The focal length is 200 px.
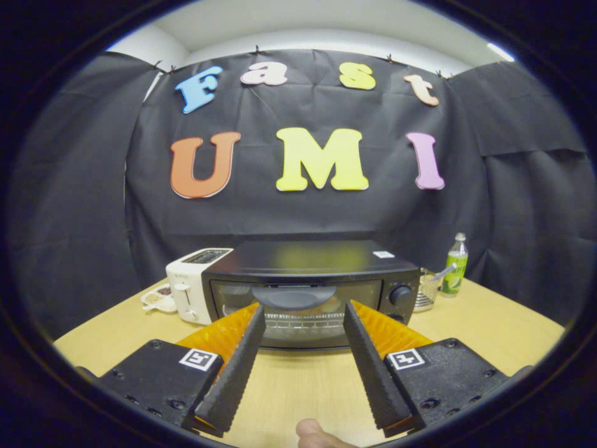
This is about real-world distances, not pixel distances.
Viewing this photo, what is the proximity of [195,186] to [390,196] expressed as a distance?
2.626 feet

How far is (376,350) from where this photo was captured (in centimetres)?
7.6

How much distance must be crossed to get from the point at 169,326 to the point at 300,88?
1131 millimetres

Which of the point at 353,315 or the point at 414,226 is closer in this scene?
the point at 353,315

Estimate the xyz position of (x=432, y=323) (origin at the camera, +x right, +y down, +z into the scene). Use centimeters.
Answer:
(30.3, 26.0, 32.2)

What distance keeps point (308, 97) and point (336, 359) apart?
1059mm

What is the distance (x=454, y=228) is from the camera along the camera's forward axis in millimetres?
759

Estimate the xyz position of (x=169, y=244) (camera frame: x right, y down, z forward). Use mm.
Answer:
(-561, 98, 732)

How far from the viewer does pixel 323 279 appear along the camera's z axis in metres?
0.242

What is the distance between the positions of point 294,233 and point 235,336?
0.648 meters

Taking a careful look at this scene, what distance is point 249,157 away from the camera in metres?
0.742

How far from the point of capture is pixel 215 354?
0.066 meters

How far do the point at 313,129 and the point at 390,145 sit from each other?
1.135ft

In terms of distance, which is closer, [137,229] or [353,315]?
[353,315]

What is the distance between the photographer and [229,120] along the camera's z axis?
0.738 metres

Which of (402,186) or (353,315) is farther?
(402,186)

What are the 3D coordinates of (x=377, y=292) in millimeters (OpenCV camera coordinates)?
(106, 105, 240)

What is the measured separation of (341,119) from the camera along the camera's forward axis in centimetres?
75.5

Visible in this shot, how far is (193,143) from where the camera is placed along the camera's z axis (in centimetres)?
73.3

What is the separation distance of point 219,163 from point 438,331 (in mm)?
944

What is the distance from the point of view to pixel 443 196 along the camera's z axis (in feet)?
2.483
